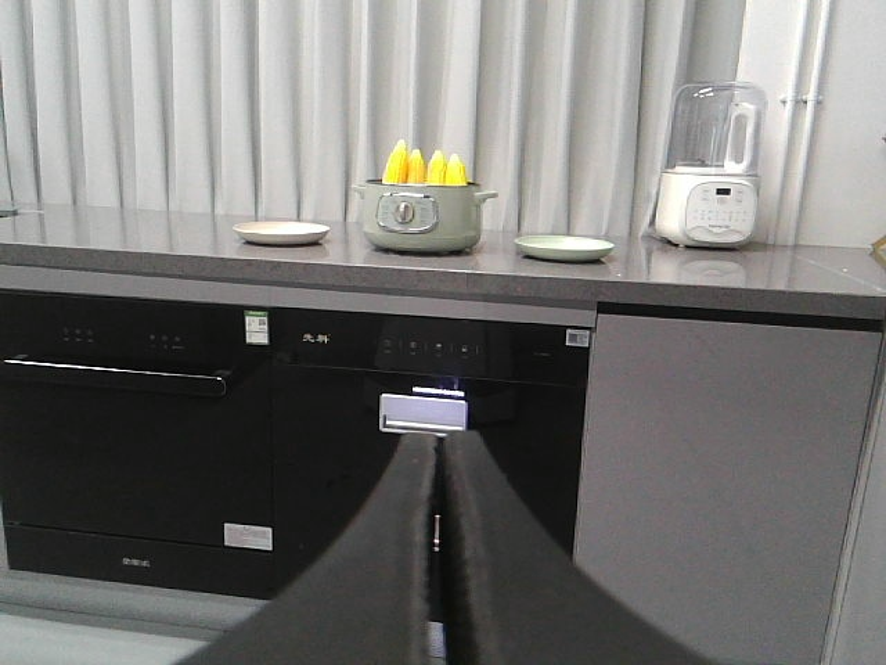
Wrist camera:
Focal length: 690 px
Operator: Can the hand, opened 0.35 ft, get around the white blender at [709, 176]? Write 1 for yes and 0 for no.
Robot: 0
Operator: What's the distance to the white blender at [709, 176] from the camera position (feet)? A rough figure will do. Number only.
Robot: 5
